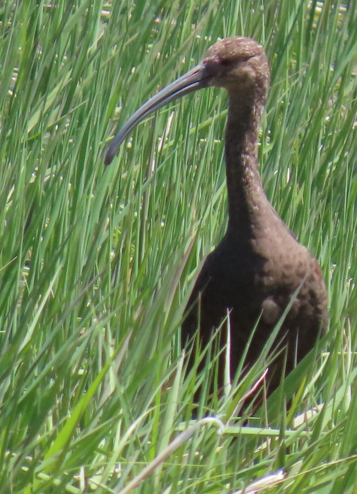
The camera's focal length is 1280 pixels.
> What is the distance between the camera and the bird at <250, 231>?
116.2 cm.
